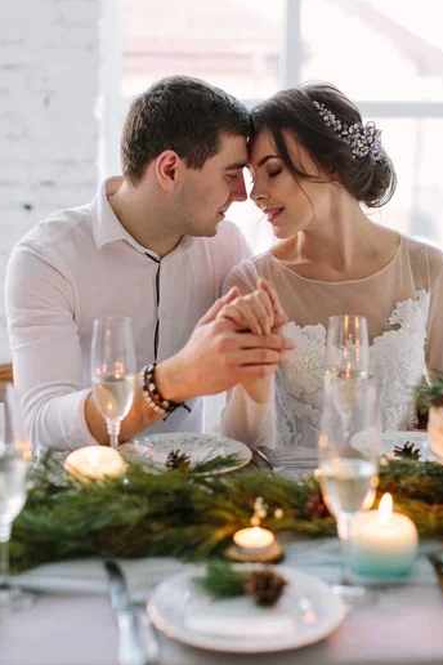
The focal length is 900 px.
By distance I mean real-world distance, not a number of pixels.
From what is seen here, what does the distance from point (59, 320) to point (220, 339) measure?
537mm

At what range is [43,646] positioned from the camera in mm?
904

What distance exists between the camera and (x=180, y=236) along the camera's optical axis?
2.19m

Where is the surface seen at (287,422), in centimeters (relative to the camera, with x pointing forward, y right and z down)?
(216, 16, 22)

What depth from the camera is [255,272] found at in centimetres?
224

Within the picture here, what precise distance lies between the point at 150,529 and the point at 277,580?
0.22 meters

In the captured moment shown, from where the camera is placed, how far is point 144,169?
2124mm

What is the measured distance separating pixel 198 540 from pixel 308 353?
1.07m

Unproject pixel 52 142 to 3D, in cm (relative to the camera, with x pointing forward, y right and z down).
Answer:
(331, -62, -70)

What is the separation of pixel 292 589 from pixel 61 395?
37.6 inches

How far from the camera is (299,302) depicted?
223cm

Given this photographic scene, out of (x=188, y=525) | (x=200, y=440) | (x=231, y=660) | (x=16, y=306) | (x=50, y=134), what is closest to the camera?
(x=231, y=660)

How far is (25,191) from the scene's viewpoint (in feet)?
10.9

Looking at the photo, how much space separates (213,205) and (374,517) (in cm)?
117

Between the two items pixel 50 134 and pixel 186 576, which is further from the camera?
pixel 50 134

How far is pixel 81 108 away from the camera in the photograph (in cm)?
330

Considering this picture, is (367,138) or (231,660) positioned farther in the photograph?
(367,138)

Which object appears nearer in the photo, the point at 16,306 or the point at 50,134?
the point at 16,306

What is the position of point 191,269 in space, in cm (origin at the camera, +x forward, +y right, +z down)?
(220, -7, -15)

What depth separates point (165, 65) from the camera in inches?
145

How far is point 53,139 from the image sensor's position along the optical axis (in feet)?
10.8

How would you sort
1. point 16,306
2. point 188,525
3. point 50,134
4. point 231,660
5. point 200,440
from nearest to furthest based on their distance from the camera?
point 231,660 → point 188,525 → point 200,440 → point 16,306 → point 50,134

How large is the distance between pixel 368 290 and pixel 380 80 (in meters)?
1.85
